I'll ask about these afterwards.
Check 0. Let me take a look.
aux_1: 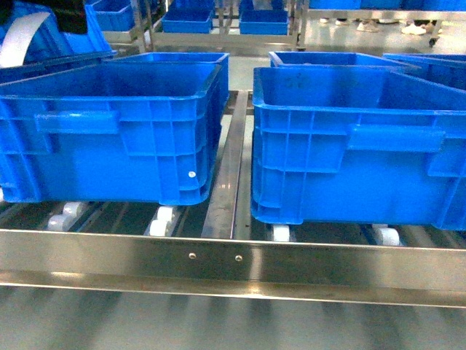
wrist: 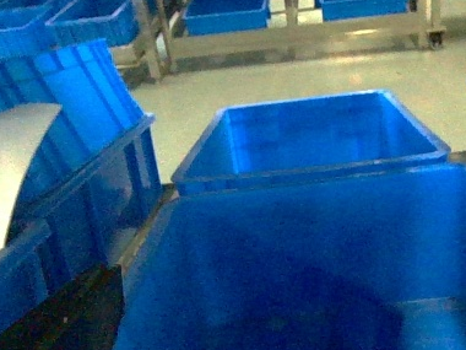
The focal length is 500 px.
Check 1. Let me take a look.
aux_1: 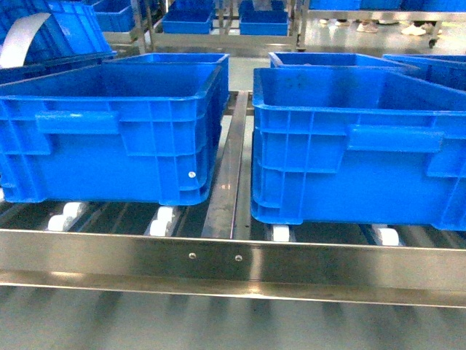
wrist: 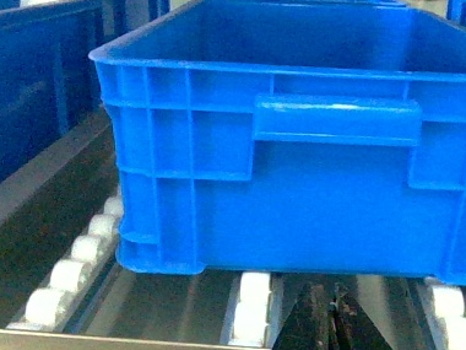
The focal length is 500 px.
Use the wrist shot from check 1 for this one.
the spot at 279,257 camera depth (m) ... 0.373
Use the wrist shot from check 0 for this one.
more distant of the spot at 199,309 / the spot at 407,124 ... spot at 407,124
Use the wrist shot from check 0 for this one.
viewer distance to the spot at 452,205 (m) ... 0.495
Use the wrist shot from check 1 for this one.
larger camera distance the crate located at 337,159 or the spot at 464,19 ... spot at 464,19
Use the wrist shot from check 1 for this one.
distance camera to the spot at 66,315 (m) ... 0.367
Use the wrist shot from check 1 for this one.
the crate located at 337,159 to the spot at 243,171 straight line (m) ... 0.064
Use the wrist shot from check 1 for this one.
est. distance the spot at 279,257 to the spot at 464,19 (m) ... 0.772
